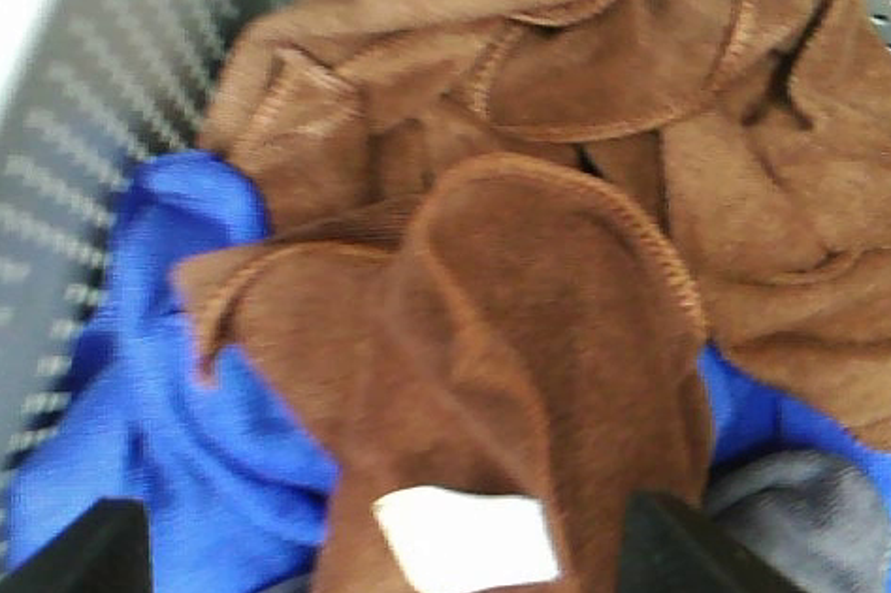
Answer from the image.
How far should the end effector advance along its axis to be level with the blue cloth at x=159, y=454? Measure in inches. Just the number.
4.4
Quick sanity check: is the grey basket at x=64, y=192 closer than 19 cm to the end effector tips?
yes
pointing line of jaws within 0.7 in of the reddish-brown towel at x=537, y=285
no
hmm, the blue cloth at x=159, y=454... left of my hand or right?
left
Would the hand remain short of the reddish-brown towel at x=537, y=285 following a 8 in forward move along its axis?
no
